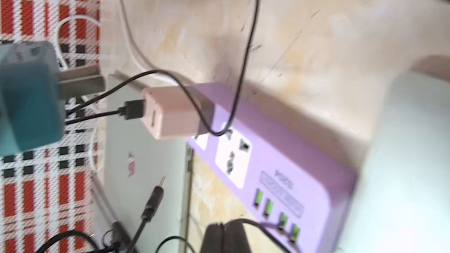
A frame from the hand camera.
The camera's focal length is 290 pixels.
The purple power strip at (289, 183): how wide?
5.7 centimeters.
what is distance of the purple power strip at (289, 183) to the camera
16.6 centimeters.
